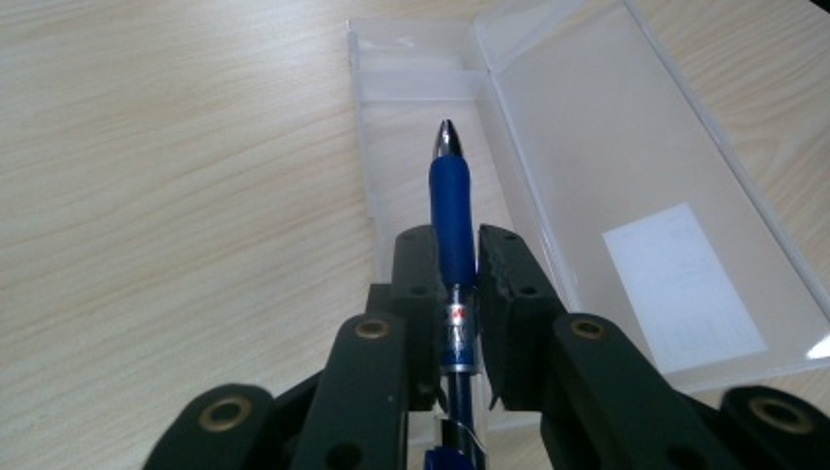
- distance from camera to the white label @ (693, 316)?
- Approximately 0.14 m
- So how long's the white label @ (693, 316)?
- Approximately 0.05 m
